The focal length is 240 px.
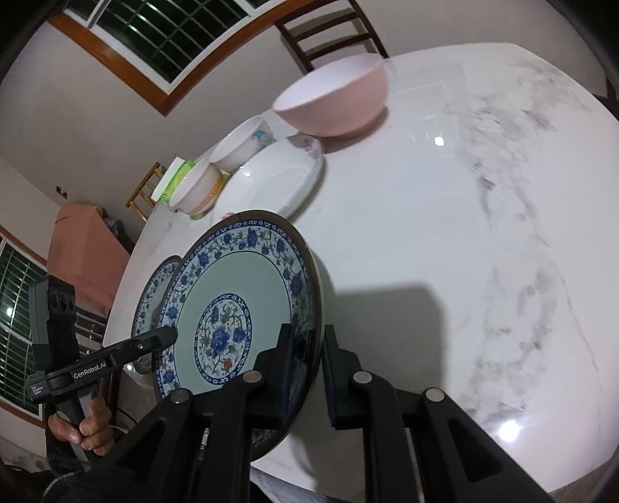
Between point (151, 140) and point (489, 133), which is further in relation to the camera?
point (151, 140)

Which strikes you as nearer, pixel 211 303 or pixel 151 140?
pixel 211 303

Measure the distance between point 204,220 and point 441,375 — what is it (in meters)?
0.41

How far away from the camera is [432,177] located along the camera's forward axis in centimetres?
17.7

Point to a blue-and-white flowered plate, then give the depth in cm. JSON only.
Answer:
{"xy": [231, 279], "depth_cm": 19.3}

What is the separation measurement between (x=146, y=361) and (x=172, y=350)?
0.141ft

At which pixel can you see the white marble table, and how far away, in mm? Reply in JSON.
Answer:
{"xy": [464, 231], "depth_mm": 142}

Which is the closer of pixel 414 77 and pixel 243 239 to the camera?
pixel 243 239

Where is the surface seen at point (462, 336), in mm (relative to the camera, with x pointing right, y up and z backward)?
(94, -42, -116)

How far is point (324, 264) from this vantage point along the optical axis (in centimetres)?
20.0

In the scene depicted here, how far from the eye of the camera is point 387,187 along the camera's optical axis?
7.85 inches

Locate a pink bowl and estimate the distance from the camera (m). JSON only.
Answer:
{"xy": [336, 101], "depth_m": 0.189}

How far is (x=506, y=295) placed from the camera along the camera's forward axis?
108mm

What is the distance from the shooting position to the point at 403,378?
125 mm

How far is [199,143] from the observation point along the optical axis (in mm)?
1236

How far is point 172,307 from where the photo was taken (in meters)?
0.22

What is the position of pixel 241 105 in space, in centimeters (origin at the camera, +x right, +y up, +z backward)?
(-33.9, 86.2, -101.9)

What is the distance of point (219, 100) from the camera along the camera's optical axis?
38.83 inches

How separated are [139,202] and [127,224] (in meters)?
0.67

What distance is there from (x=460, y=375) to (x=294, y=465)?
13.0 centimetres
